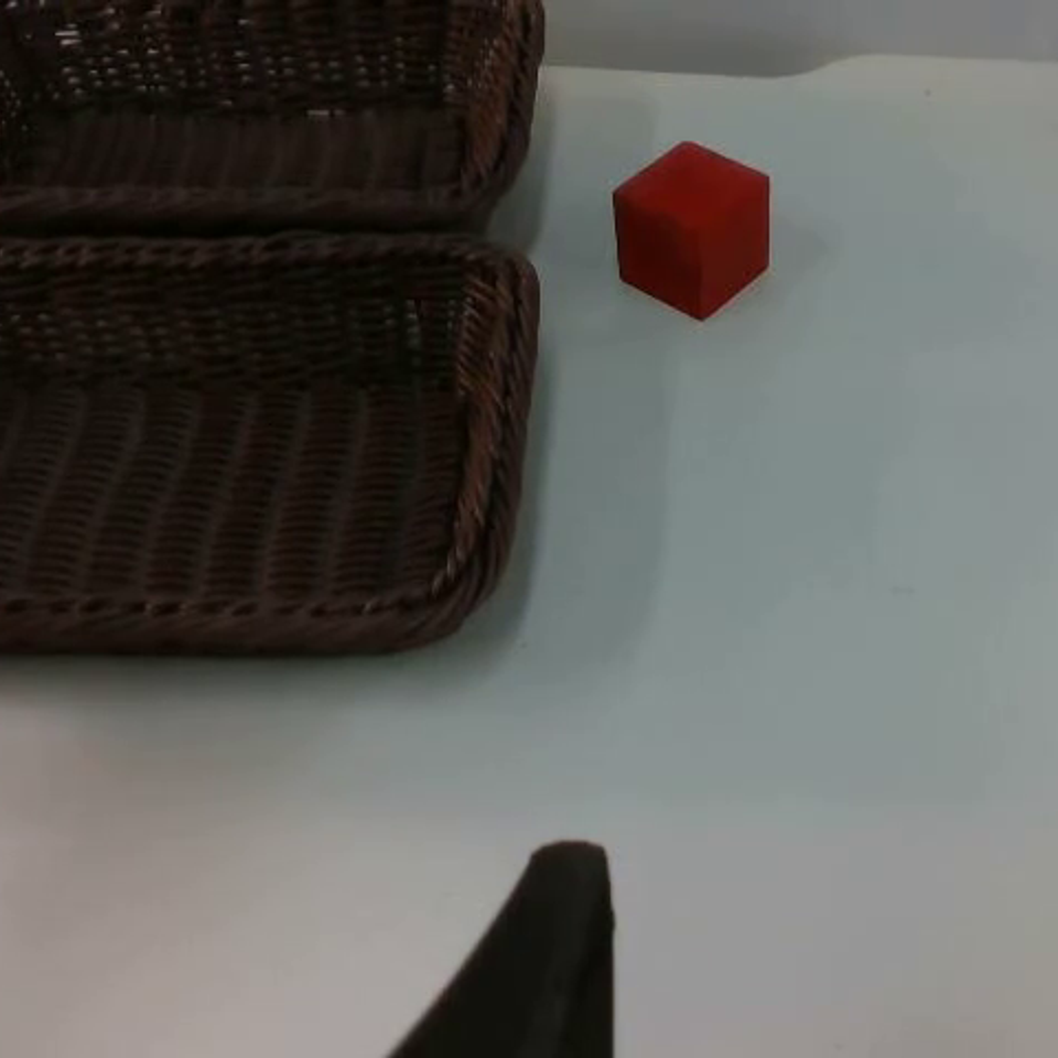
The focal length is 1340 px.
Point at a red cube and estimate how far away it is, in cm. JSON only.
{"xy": [693, 230], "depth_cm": 55.9}
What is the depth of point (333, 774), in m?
0.450
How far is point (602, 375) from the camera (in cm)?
57.3
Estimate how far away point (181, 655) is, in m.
0.468
